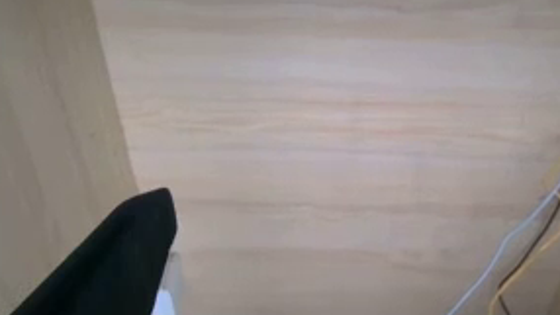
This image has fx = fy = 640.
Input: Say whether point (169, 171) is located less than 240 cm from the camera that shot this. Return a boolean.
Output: true
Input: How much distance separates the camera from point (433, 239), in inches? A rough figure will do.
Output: around 43 in
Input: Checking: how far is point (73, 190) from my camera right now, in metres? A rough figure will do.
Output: around 0.77 m
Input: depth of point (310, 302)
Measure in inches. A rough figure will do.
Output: around 47 in
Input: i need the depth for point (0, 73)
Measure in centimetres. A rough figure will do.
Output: around 60 cm
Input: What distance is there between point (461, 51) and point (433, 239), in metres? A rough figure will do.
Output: around 0.35 m
